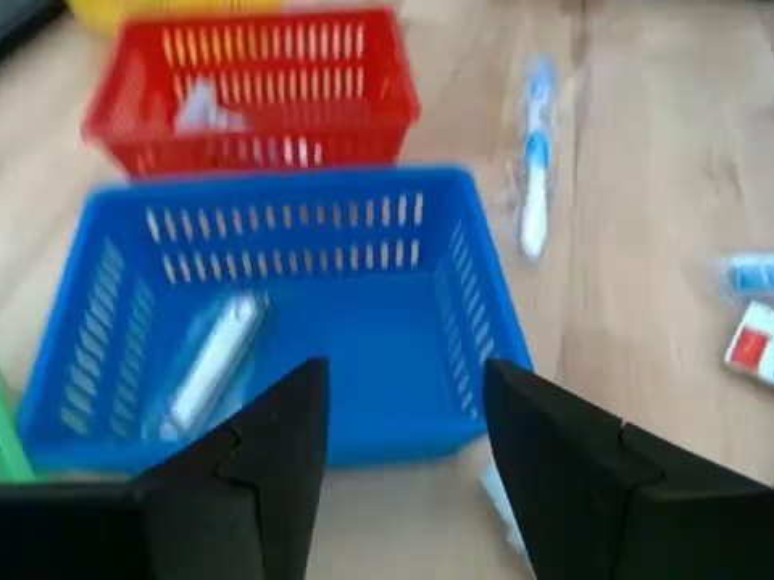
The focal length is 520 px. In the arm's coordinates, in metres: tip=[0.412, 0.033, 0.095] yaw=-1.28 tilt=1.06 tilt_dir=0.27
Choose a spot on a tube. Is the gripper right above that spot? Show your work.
Tube: pixel (212, 358)
Where the gripper would land: (386, 529)
Gap right in the picture ~ -0.069 m
Gap up in the picture ~ 0.061 m
Picture right, in the arm's axes = (cos(yaw), sin(yaw)) = (cos(-1.28), sin(-1.28)) = (0.287, -0.958)
Picture up, in the arm's axes = (-sin(yaw), cos(yaw)) = (0.958, 0.287)
Move = gap right * picture right + gap up * picture up = -0.069 * (0.287, -0.958) + 0.061 * (0.958, 0.287) = (0.039, 0.084) m
New position = tip + move = (0.412, 0.033) + (0.039, 0.084) = (0.451, 0.117) m
Length of the move = sqrt(0.039**2 + 0.084**2) = 0.093 m
Lined up (within 0.02 m)? 0.093 >= 0.02, so no
